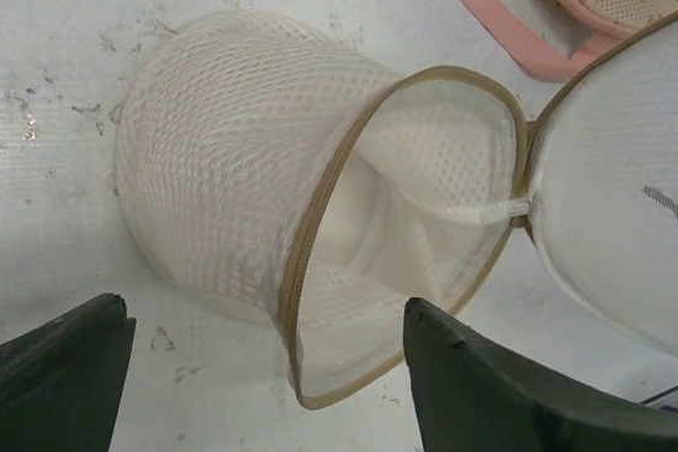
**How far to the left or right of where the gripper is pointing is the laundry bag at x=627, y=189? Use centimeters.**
14.4 centimeters to the right

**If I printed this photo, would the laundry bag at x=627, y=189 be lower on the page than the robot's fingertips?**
No

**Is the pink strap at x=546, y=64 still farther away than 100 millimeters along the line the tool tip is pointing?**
Yes

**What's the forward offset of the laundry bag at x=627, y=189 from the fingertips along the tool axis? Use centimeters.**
7.4 centimeters

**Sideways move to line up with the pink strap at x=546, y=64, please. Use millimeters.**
189 millimeters to the right

